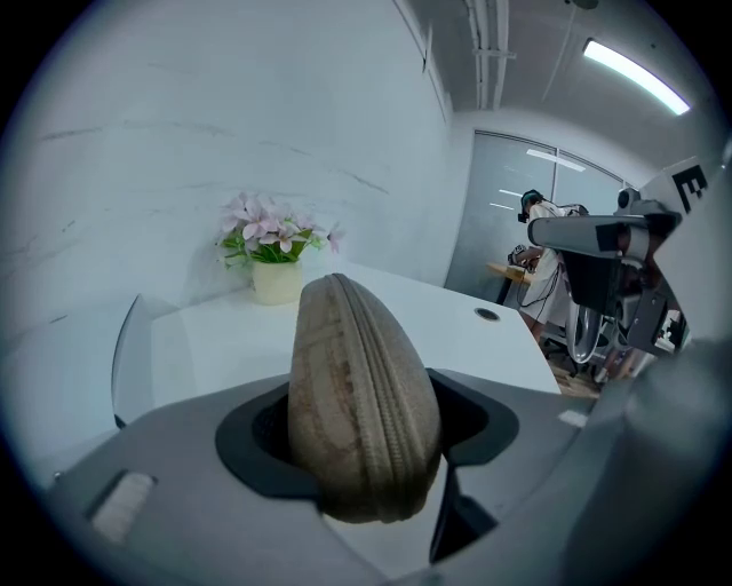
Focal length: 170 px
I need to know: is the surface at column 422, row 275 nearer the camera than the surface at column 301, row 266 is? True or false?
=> False
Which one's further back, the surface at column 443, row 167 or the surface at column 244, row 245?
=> Probably the surface at column 443, row 167.
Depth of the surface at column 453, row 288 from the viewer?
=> About 84.5 in.
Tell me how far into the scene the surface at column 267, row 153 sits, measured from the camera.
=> About 10.4 in.
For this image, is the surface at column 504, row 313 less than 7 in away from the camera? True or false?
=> False
